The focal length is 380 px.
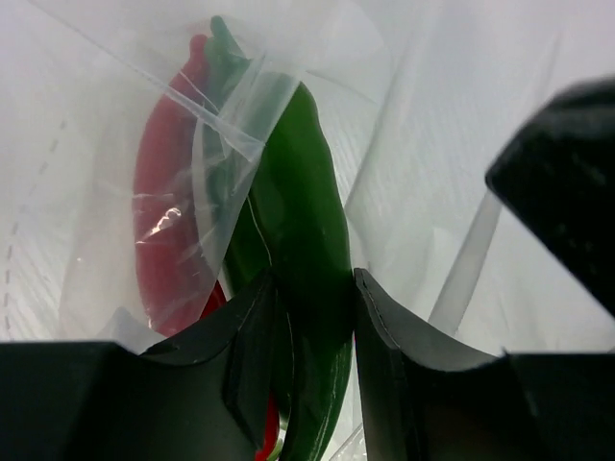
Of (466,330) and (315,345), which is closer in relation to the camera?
(315,345)

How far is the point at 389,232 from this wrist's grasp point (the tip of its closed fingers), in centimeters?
7.5

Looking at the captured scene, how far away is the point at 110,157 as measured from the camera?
17.0 centimetres

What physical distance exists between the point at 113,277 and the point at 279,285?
0.094 meters

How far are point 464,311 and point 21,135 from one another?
247 millimetres

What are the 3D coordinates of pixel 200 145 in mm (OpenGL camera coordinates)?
(-48, 36, -159)

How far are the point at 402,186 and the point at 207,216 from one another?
106mm

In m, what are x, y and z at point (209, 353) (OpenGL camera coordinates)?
(-0.019, -0.023, -0.070)

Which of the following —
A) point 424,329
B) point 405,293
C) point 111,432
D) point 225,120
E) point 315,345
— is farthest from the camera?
point 405,293

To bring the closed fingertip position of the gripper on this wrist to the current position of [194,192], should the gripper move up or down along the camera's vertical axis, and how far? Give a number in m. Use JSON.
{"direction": "up", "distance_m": 0.036}

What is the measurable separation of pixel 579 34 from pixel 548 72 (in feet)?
0.101

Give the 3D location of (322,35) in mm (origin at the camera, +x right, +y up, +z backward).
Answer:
(5, 97, -185)

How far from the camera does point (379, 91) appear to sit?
0.642 ft

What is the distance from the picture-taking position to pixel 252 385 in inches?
3.67

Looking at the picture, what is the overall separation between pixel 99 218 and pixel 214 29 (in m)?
0.101

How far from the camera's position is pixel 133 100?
16.9cm

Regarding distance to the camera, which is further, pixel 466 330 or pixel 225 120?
pixel 466 330

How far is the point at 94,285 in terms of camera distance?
176 millimetres

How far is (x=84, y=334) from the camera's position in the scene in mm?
178

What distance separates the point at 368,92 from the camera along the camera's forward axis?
7.65 inches

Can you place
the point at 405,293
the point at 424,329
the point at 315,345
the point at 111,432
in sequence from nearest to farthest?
the point at 111,432, the point at 424,329, the point at 315,345, the point at 405,293

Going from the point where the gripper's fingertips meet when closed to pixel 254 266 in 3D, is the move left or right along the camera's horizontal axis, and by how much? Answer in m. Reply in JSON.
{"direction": "left", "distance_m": 0.024}

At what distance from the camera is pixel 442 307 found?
0.737 ft

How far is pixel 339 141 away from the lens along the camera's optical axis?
195 mm

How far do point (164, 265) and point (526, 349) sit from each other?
0.230m

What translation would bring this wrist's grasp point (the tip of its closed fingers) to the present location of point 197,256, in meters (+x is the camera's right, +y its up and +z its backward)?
(-0.052, 0.008, -0.017)

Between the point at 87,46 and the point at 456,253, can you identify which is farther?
the point at 456,253
